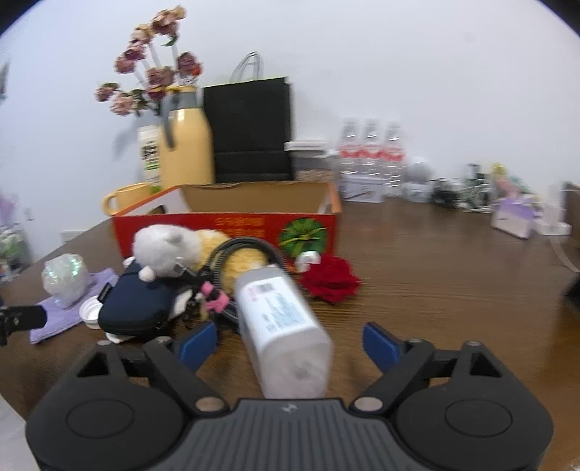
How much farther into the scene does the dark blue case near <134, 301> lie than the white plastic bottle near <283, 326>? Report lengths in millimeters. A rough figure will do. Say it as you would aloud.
sixty-four millimetres
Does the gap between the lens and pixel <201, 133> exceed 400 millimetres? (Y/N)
Y
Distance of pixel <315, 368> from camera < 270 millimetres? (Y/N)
Y
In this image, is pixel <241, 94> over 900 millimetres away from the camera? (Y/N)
N
